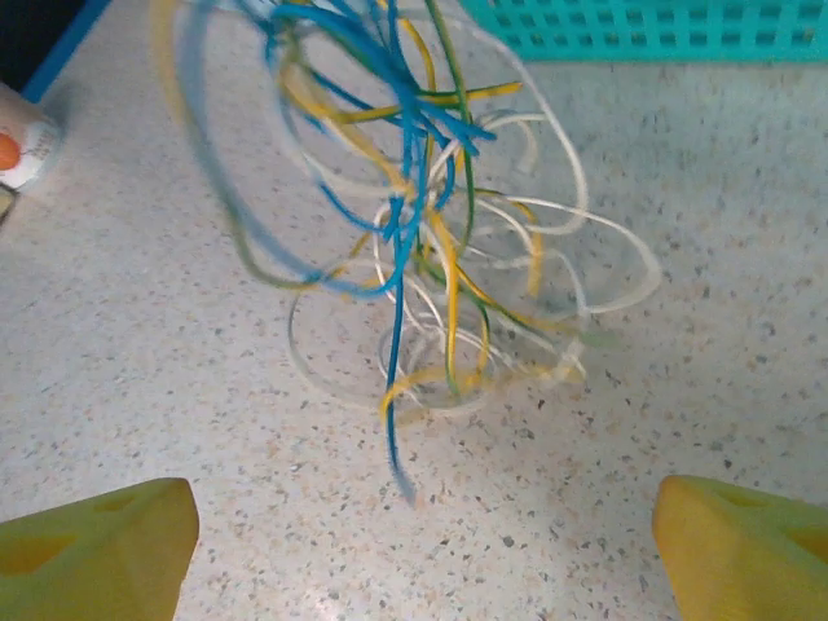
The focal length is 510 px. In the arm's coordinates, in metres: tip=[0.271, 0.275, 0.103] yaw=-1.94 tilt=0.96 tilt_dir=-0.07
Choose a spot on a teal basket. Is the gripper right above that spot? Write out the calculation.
Teal basket: at (726, 31)
Where the gripper would land: (529, 524)
Error right in the picture ~ 0.094 m
Error up in the picture ~ 0.157 m
Picture right, in the arm's axes = (cos(yaw), sin(yaw)) = (cos(-1.94), sin(-1.94)) = (-0.361, -0.933)
Picture up, in the arm's axes = (-sin(yaw), cos(yaw)) = (0.933, -0.361)
Move = error right * picture right + error up * picture up = 0.094 * (-0.361, -0.933) + 0.157 * (0.933, -0.361) = (0.113, -0.144) m
Goal = tip + move = (0.271, 0.275) + (0.113, -0.144) = (0.384, 0.131) m
Distance to move = sqrt(0.113**2 + (-0.144)**2) = 0.183 m
Lined up (within 0.02 m)? 0.183 >= 0.02, so no
